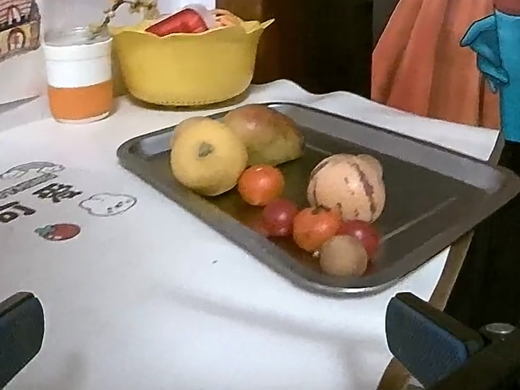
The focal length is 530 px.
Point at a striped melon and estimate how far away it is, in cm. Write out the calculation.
Position in the image: (348, 186)
Endpoints: (309, 180), (385, 191)
Apparent size = sqrt((385 - 309)^2 + (191 - 180)^2) = 77 px
True size: about 5.1 cm
Distance = focal length * true size / apparent size = 530 * 5.1 / 77 = 35.1 cm
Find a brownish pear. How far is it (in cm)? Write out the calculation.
Position in the image: (269, 132)
Endpoints: (247, 105), (284, 162)
Apparent size = sqrt((284 - 247)^2 + (162 - 105)^2) = 68 px
True size: about 5.6 cm
Distance = focal length * true size / apparent size = 530 * 5.6 / 68 = 43.6 cm
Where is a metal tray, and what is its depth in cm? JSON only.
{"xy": [470, 177], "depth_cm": 37.7}
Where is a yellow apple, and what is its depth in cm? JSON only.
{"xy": [208, 154], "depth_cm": 36.7}
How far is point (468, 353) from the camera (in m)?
0.086
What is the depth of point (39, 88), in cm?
62.9
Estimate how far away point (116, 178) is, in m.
0.446
